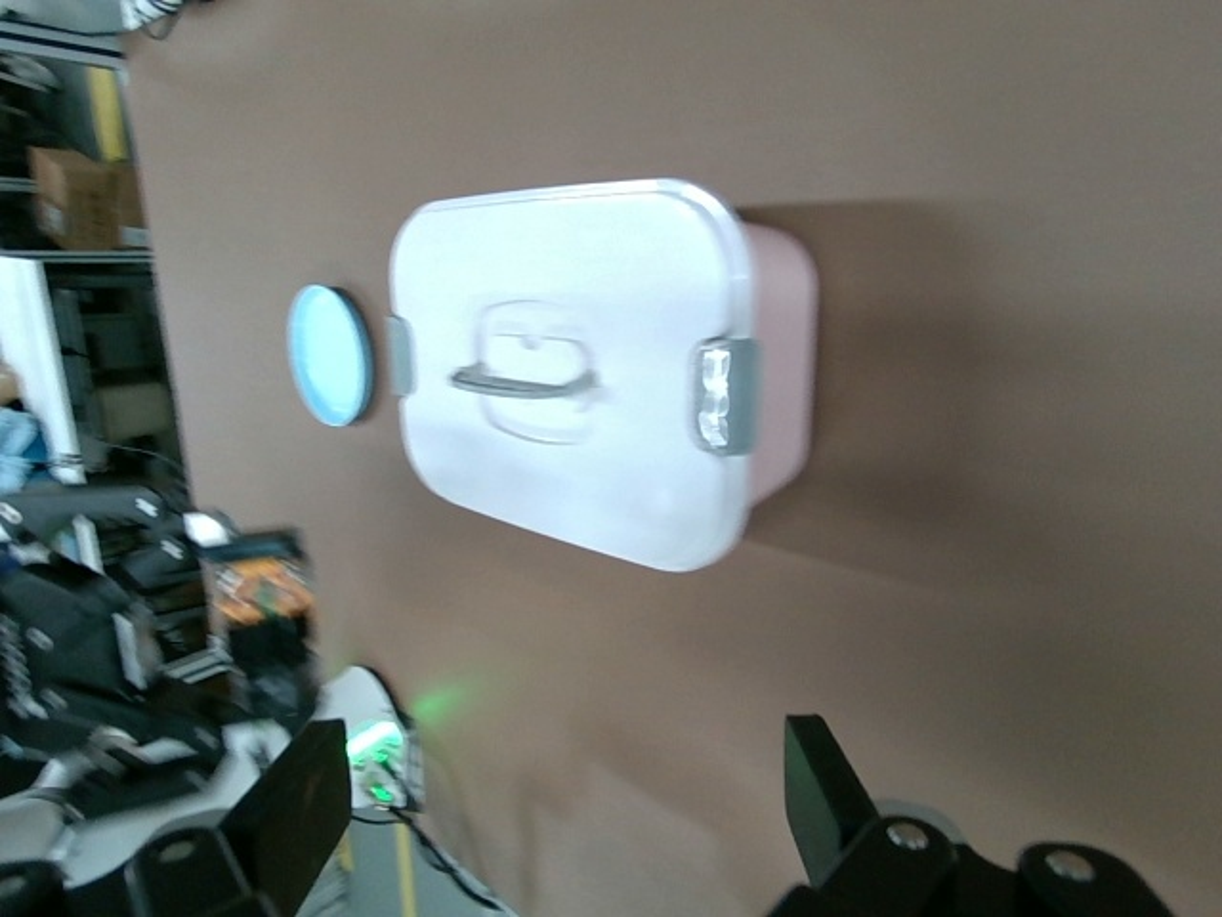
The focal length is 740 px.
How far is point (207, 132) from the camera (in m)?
1.126
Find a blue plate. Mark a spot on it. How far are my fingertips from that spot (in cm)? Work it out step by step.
Where the fingertips would meet: at (566, 730), depth ≈ 16.4 cm
Blue plate: at (329, 335), depth ≈ 97.8 cm
Ahead = object depth - fingertip depth = 97.8 - 16.4 = 81.4 cm
Right of the fingertips ≈ -36.9 cm
Down from the fingertips ≈ -22.7 cm
Distance = sqrt(ahead^2 + right^2 + down^2) = sqrt(81.4^2 + (-36.9)^2 + (-22.7)^2) = 92.2 cm
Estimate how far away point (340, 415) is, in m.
1.003
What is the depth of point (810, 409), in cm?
54.9
